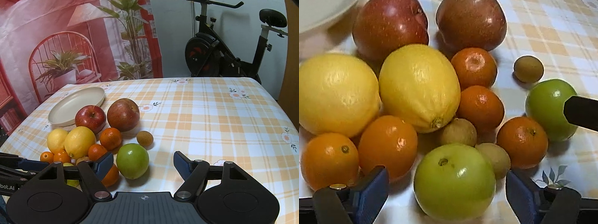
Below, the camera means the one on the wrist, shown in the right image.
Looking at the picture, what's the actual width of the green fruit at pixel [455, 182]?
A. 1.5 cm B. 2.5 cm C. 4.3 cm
C
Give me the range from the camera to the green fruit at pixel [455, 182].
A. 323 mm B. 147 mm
B
